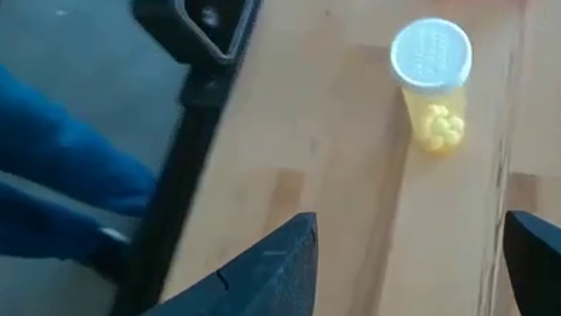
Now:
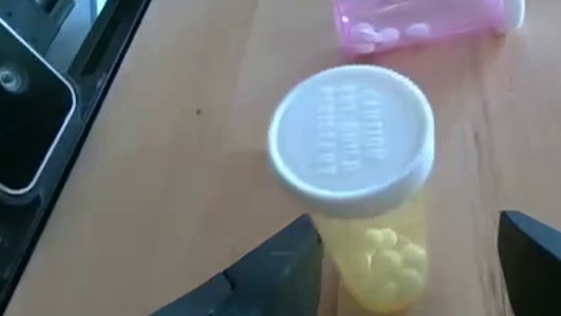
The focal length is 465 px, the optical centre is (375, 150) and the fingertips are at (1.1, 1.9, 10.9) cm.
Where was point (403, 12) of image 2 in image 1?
out of view
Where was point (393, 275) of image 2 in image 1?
[442, 132]
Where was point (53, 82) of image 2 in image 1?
out of view
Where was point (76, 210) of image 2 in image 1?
[252, 72]
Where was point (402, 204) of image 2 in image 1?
[452, 95]
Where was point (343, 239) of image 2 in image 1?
[416, 107]
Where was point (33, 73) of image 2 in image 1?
out of view
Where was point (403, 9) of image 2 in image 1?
out of view
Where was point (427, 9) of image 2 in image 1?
out of view
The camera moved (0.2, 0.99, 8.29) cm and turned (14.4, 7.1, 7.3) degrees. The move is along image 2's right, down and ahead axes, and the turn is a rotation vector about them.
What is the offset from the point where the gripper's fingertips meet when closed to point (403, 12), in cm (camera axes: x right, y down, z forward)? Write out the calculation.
Same point in image 1: out of view, so can't triangulate
Depth by eye ≈ 16.6 cm
Right of the camera = (x - centre x) · depth / focal length = (403 - 375) · 16.6 / 465 = 1.0 cm
Down from the camera = (y - centre y) · depth / focal length = (12 - 150) · 16.6 / 465 = -4.9 cm
From the fingertips = (right, down, depth) - fingertips = (1.0, -4.9, 16.6) - (1.1, 1.9, 10.9) = (-0.1, -6.8, 5.7) cm
Would closing now pinch that exact spot? no
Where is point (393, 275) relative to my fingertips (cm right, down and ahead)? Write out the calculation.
Same point in image 1: (442, 132)
Lens distortion: small
Without the rotation = (442, 132) rotated by (-14.4, -7.1, -7.3) degrees = (389, 245)
Disparity in y = 245 - 275 = -30 px
Pixels from centre = 245 - 150 = 95 px
Depth = (focal length · move down - pixels from centre · move ahead) / disparity = (465 · 0.99 - 95 · 8.29) / (-30) = (460.35 - 787.55) / (-30) = -327.2 / (-30) = 10.9 cm
Right of the camera = (x - centre x) · depth / focal length = (393 - 375) · 10.9 / 465 = 0.4 cm
Down from the camera = (y - centre y) · depth / focal length = (275 - 150) · 10.9 / 465 = 2.9 cm
From the fingertips = (right, down, depth) - fingertips = (0.4, 2.9, 10.9) - (1.1, 1.9, 10.9) = (-0.7, 1.0, 0.0) cm
Would closing now pinch that exact spot? maybe
